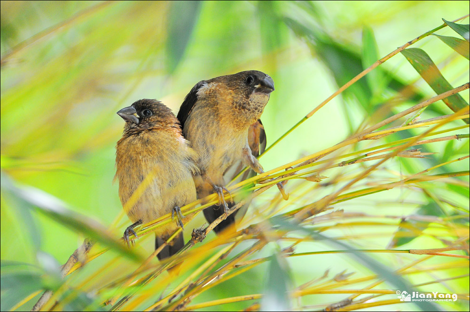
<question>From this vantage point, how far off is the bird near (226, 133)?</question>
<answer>13.6 in</answer>
